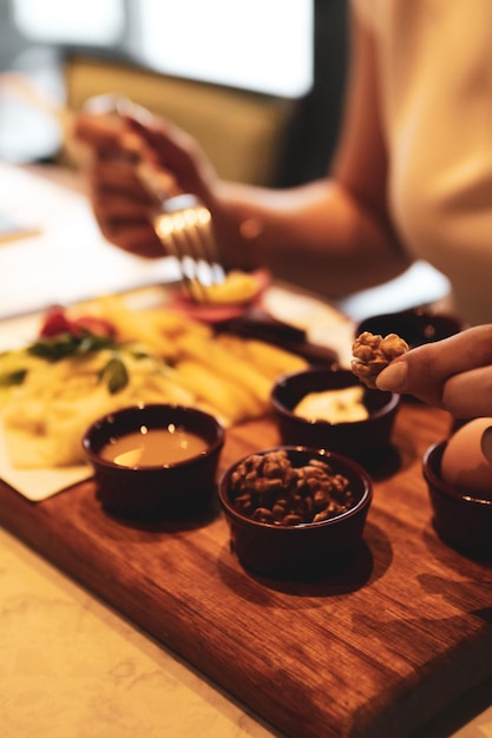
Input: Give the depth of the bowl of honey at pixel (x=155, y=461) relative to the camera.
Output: 31.3 in
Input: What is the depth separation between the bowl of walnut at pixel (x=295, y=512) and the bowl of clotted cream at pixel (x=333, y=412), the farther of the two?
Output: 4.6 in
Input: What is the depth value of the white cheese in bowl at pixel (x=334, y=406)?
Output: 33.2 in
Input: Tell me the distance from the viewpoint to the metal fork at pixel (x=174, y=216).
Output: 40.5 in
